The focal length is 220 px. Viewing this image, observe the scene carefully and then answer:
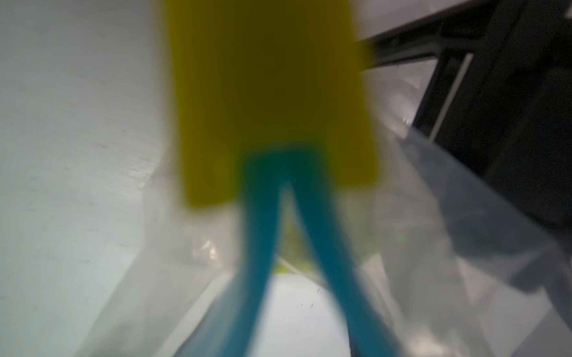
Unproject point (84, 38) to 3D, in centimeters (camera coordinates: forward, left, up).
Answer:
(9.2, 8.3, 5.4)

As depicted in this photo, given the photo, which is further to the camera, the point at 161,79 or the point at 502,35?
the point at 161,79

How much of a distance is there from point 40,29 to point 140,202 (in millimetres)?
78

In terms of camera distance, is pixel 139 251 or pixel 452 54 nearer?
pixel 452 54

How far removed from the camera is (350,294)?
0.446 feet

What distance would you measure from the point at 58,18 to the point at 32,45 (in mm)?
14

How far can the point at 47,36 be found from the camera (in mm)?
89

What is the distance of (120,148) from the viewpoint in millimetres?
110

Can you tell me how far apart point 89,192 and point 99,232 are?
0.075 feet

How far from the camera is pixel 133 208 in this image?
4.85 inches

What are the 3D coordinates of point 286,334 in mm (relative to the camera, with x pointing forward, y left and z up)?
(202, -1, -134)

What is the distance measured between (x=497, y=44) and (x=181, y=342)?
0.233 m

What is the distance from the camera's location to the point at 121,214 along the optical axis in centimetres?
12.3

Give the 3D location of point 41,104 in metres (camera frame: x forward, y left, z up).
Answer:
(0.096, 0.105, 0.030)

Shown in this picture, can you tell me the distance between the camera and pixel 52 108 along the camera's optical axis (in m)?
0.098

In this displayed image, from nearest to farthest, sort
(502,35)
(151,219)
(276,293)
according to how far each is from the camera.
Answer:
(502,35), (151,219), (276,293)

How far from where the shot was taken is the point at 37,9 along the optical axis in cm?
8.6

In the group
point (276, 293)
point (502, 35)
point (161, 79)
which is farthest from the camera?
point (276, 293)

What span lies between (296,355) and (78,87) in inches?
10.12

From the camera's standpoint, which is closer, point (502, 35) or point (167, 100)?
point (502, 35)

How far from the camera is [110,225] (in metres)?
0.123

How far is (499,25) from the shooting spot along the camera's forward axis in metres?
0.061

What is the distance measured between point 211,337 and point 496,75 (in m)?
0.116
